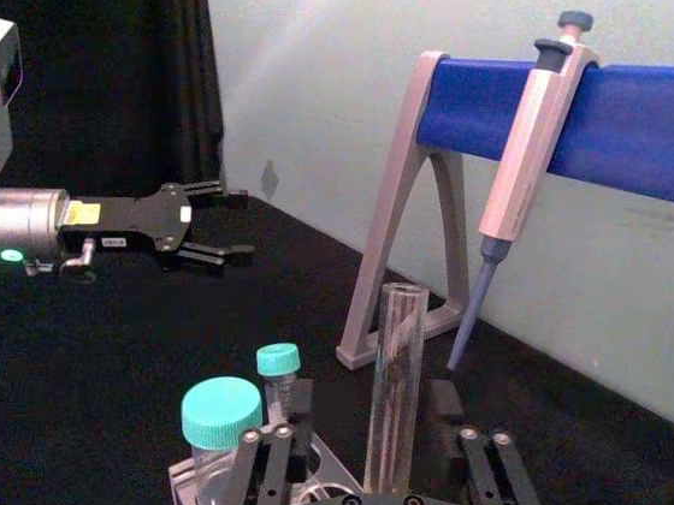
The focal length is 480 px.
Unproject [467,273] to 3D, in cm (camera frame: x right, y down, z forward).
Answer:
(13.8, 2.2, 49.6)

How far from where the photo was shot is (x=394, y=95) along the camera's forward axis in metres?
0.57

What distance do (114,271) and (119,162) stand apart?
1.359ft

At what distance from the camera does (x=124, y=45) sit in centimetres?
88.8

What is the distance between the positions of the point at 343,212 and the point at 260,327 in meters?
0.27

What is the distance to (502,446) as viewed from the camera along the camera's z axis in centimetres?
13.1

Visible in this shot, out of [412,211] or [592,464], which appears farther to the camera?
[412,211]

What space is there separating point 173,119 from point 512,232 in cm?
85.3

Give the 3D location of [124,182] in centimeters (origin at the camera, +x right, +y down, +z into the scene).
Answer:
(-42.8, -14.2, 96.5)

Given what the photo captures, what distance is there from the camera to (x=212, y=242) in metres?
0.72

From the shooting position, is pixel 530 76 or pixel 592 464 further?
pixel 592 464

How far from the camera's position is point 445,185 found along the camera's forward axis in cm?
43.5

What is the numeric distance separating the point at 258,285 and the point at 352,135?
0.24 m

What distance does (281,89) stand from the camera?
2.542ft

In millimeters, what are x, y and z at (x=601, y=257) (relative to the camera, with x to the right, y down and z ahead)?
(229, 5, 401)

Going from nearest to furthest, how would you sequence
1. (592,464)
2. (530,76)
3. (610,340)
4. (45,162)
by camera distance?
1. (530,76)
2. (592,464)
3. (610,340)
4. (45,162)

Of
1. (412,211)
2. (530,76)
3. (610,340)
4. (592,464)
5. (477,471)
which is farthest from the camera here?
(412,211)

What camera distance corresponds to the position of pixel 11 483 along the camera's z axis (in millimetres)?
315

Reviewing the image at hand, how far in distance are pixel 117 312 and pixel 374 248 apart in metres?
0.30

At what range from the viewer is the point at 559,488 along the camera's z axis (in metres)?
0.32

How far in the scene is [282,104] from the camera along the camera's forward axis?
0.78m

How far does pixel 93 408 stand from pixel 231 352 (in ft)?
0.40

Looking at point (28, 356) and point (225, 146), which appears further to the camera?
point (225, 146)
